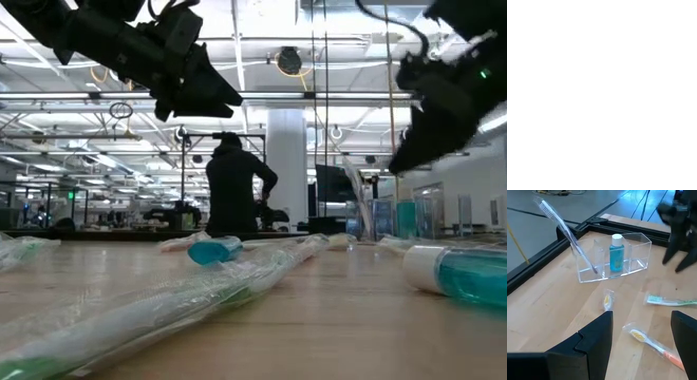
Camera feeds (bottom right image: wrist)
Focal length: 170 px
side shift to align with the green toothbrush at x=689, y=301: Right 129 mm.
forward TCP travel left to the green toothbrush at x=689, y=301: 244 mm.
